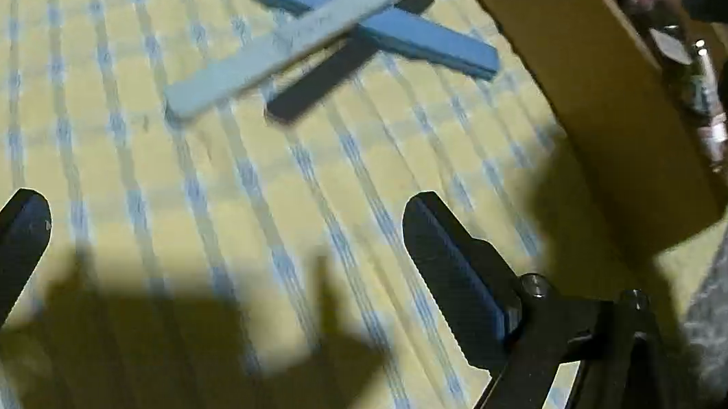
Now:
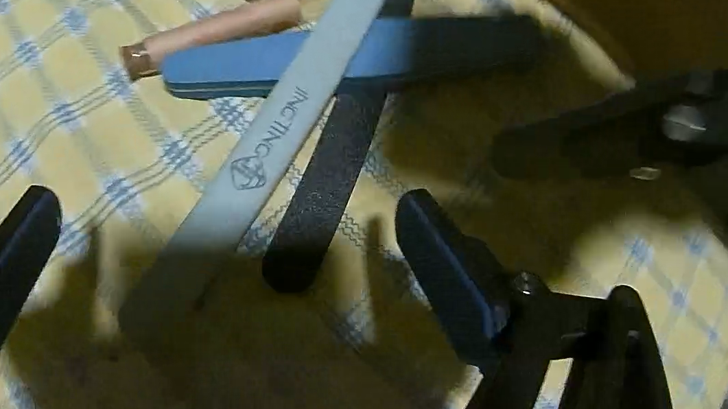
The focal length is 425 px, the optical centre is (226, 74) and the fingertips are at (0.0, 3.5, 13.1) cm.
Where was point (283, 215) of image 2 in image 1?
[289, 85]
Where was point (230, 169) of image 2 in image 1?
[270, 35]
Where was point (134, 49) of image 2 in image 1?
out of view
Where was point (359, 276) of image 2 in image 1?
[321, 133]
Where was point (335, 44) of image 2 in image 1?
[358, 3]
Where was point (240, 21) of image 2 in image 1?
out of view
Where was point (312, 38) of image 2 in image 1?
out of view
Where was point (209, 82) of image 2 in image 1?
out of view
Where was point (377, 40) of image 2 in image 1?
[387, 16]
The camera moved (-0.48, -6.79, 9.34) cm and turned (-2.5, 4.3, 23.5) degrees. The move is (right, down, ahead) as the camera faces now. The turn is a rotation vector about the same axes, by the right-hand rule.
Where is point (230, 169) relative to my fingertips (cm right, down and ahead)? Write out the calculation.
Same point in image 1: (270, 35)
Lens distortion: small
With the camera's turn undone = (270, 35) rotated by (2.5, -4.3, -23.5) degrees = (216, 9)
Shift in y = 9 - 169 = -160 px
Pixels from centre = 9 - 74 = -65 px
Depth = (focal length * move down - pixels from centre * move ahead) / shift = (425 * (-6.79) - (-65) * 9.34) / (-160) = (-2885.75 - (-607.1)) / (-160) = -2278.65 / (-160) = 14.2 cm
Right of the camera = (x - centre x) * depth / focal length = (230 - 226) * 14.2 / 425 = 0.1 cm
Down from the camera = (y - centre y) * depth / focal length = (169 - 74) * 14.2 / 425 = 3.2 cm
From the fingertips = (right, down, depth) - fingertips = (0.1, 3.2, 14.2) - (0.0, 3.5, 13.1) = (0.1, -0.3, 1.1) cm
Between the fingers? maybe
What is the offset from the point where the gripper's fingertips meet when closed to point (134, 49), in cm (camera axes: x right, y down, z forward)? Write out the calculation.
Same point in image 1: out of view, so can't triangulate
Estimated depth ~ 17.8 cm
Right of the camera = (x - centre x) * depth / focal length = (134 - 226) * 17.8 / 425 = -3.9 cm
Down from the camera = (y - centre y) * depth / focal length = (49 - 74) * 17.8 / 425 = -1.0 cm
From the fingertips = (right, down, depth) - fingertips = (-3.9, -1.0, 17.8) - (0.0, 3.5, 13.1) = (-3.9, -4.5, 4.7) cm
Between the fingers? no
